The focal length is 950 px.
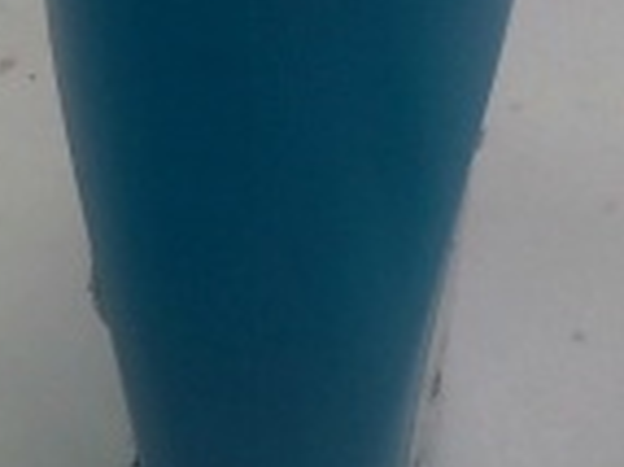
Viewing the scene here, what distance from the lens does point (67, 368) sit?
0.257 metres

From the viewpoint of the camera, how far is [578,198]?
304 mm

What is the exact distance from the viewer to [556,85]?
0.340 metres

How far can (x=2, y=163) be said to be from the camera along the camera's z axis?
31.4 centimetres

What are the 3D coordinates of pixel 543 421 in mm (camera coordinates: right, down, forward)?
(58, 49, 251)

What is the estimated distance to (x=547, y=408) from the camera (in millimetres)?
254

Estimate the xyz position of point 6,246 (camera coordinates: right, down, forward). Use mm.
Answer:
(-96, 4, 288)

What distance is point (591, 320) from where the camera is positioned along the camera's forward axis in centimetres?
27.3

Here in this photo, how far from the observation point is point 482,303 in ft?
0.905

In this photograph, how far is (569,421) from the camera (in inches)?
9.90

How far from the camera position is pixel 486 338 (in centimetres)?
26.8
